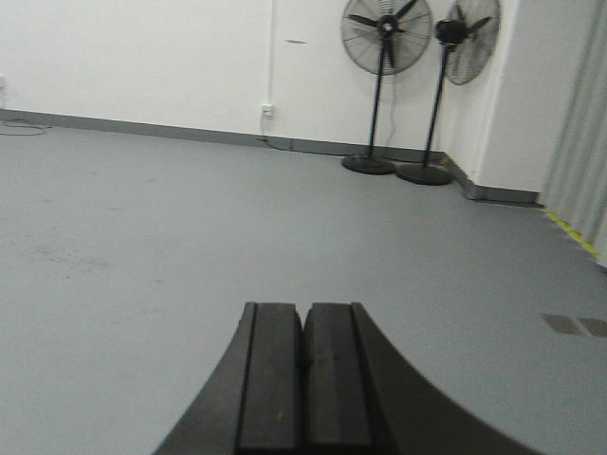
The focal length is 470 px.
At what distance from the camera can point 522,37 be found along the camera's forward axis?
8.364ft

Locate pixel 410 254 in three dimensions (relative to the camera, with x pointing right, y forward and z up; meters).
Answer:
(0.490, 2.166, -0.190)

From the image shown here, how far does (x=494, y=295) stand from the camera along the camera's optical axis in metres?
1.898

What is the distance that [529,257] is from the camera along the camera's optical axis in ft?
7.354

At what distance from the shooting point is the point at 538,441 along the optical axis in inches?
48.64

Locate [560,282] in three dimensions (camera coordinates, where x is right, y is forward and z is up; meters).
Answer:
(1.100, 2.039, -0.299)

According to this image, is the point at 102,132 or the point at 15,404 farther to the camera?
the point at 102,132

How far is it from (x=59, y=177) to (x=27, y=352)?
1556 millimetres

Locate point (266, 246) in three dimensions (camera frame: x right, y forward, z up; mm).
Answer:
(-164, 2120, -152)

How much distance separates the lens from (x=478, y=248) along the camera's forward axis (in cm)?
228.5

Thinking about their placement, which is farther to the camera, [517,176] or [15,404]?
[517,176]

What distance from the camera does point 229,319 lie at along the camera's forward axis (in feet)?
5.273

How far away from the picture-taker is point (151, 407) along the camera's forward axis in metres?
1.238

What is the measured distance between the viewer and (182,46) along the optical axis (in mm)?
3388

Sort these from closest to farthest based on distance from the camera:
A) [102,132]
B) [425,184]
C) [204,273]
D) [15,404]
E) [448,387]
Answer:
[15,404], [448,387], [204,273], [425,184], [102,132]

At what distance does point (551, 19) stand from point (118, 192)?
2.480m

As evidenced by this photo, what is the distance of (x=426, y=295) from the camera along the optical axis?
1.859 metres

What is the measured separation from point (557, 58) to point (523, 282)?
4.357ft

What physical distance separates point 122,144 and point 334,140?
153.8cm

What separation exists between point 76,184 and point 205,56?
1362 mm

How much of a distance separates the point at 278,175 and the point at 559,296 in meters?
1.732

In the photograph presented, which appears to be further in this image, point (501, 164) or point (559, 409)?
point (501, 164)

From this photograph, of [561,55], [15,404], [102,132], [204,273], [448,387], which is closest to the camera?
[15,404]
